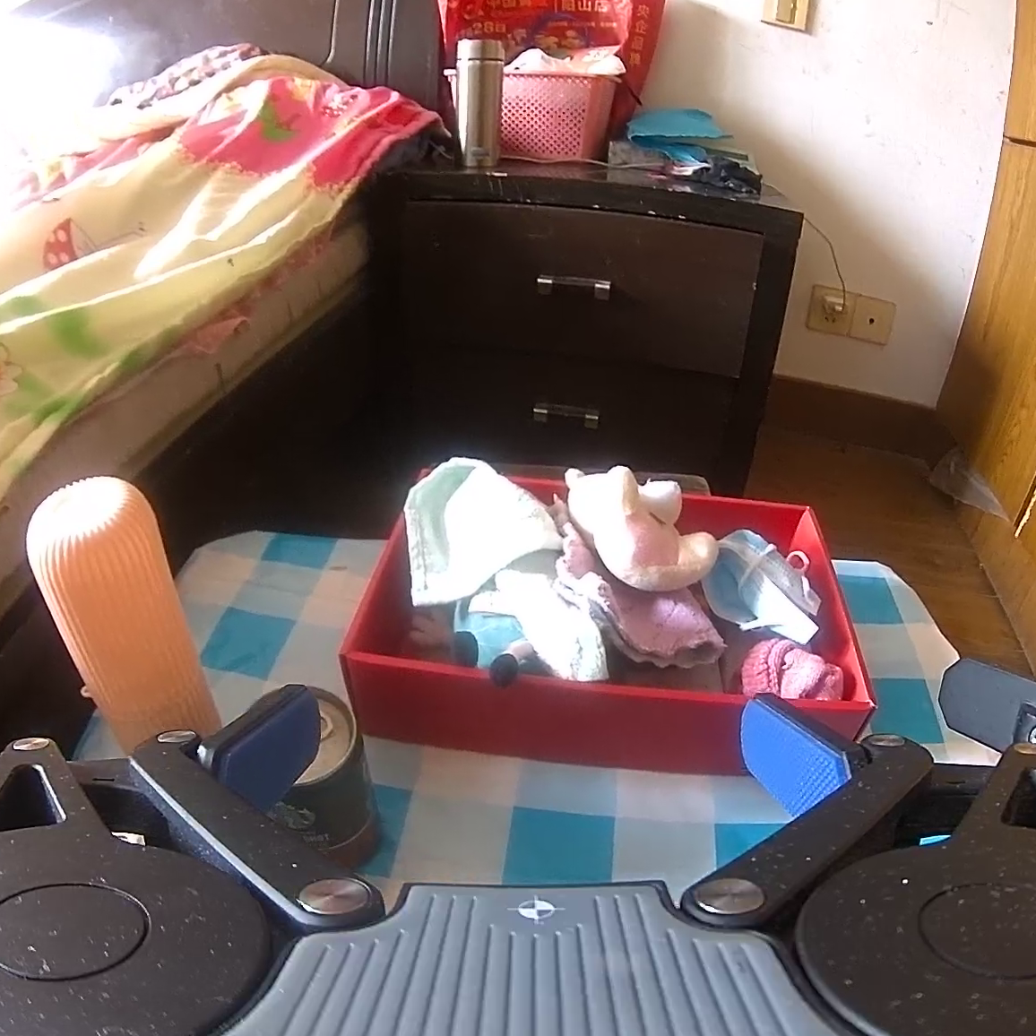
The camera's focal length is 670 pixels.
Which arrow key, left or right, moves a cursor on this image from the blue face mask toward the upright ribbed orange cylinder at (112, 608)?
Left.
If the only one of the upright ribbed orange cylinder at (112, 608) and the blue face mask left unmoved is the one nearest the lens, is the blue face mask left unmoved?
No.
